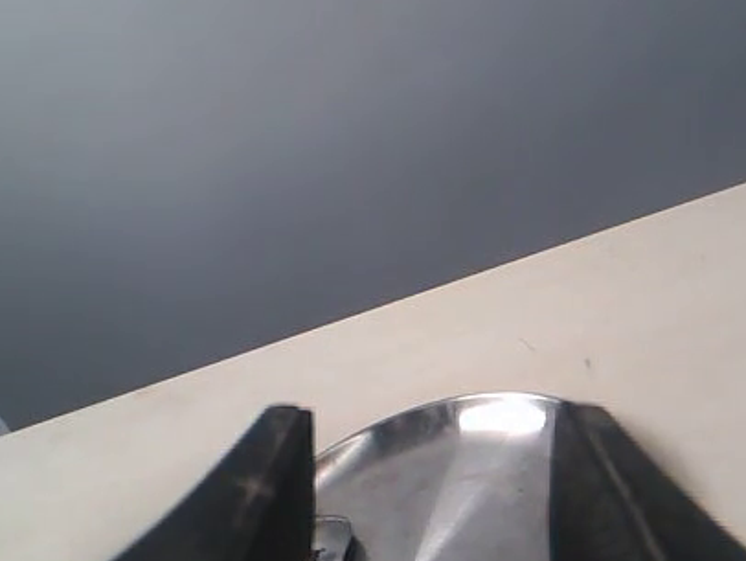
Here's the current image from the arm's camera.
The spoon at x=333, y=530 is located 0.413 m from the end effector's fingertips.
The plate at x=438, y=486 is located 0.401 m from the end effector's fingertips.
